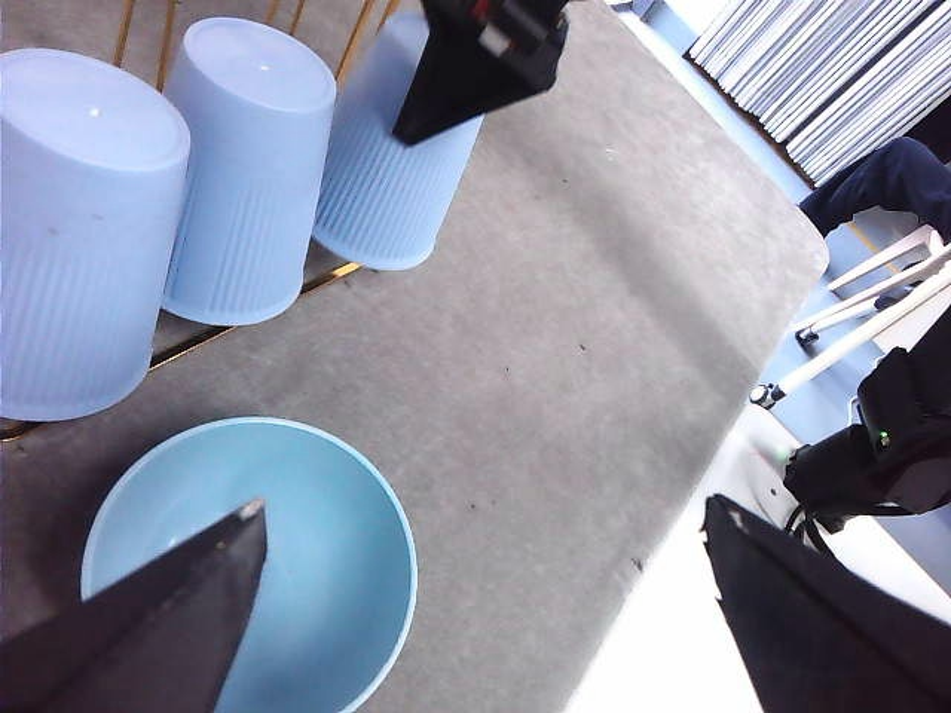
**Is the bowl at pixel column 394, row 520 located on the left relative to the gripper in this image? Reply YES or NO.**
YES

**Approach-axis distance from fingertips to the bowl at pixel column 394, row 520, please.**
14.2 centimetres

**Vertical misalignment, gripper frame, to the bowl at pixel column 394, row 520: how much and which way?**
9.6 centimetres down

